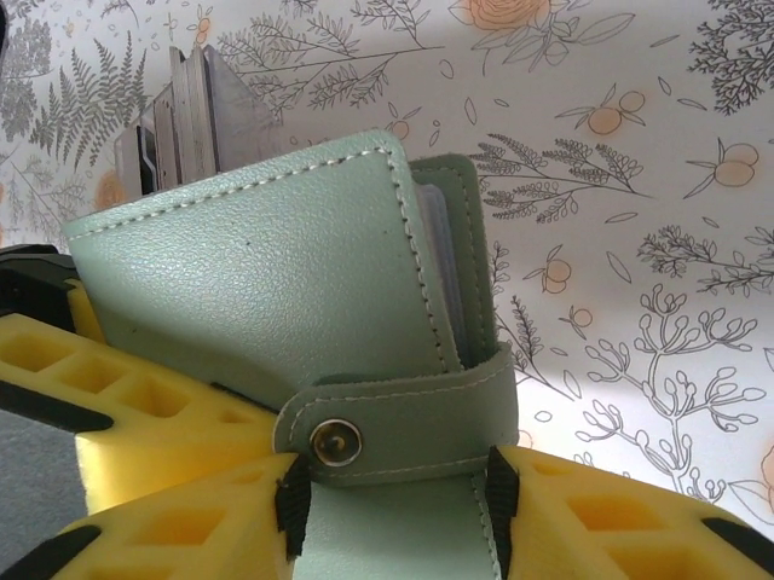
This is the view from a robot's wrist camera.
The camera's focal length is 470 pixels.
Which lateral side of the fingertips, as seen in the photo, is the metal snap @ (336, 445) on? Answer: left
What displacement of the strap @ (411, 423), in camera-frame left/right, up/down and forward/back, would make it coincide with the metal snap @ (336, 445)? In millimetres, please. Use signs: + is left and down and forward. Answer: +14, +4, +0
